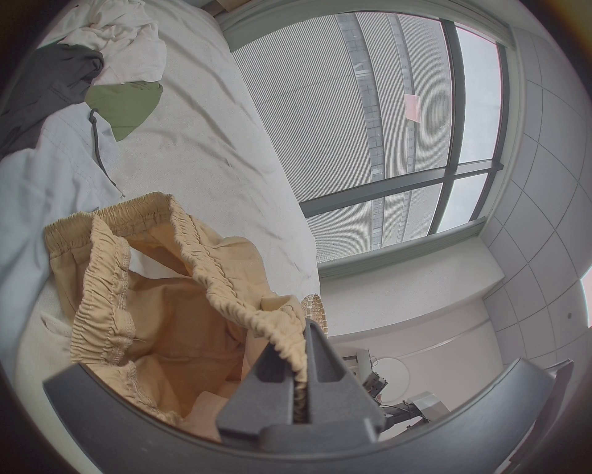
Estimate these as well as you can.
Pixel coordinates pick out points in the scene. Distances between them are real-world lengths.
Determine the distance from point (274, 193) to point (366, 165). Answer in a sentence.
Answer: Measured point to point, point (274, 193) and point (366, 165) are 98 centimetres apart.
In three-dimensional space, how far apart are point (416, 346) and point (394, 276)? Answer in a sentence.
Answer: Point (394, 276) lies at a distance from point (416, 346) of about 123 centimetres.
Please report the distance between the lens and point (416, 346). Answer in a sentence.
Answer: The distance between the lens and point (416, 346) is 173 centimetres.
